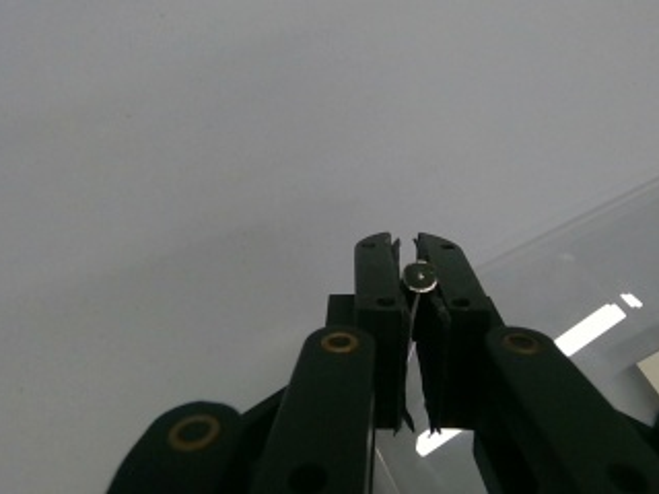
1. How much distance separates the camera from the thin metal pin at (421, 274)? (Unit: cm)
Depth: 9 cm.
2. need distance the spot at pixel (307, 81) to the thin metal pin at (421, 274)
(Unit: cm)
Close to 11 cm.
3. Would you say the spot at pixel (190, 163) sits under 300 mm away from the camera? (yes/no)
yes
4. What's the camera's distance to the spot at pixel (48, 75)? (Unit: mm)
The camera is 165 mm from the spot at pixel (48, 75).
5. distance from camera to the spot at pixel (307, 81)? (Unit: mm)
About 170 mm.
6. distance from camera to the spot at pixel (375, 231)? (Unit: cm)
About 15 cm from the camera.
